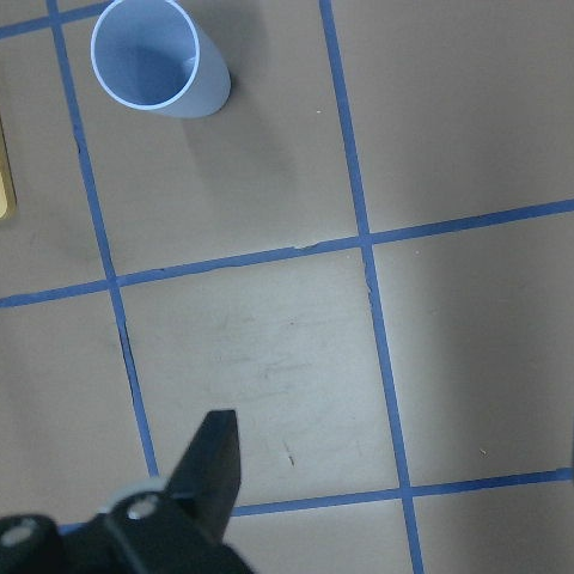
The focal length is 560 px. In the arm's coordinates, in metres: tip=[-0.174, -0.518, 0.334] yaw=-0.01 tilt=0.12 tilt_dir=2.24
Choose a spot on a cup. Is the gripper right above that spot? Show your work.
Cup: at (157, 62)
Going straight down, the gripper lands at: (416, 284)
Gap right in the image ~ -0.214 m
Gap up in the image ~ 0.190 m
Image right, in the arm's axes = (cos(yaw), sin(yaw)) = (cos(-0.01), sin(-0.01)) = (1.000, -0.010)
Image up, in the arm's axes = (-sin(yaw), cos(yaw)) = (0.010, 1.000)
Move = gap right * image right + gap up * image up = -0.214 * (1.000, -0.010) + 0.190 * (0.010, 1.000) = (-0.212, 0.192) m
New position = tip + move = (-0.174, -0.518) + (-0.212, 0.192) = (-0.386, -0.326) m
Length of the move = sqrt((-0.212)**2 + 0.192**2) = 0.286 m
Lined up (within 0.02 m)? 0.286 >= 0.02, so no
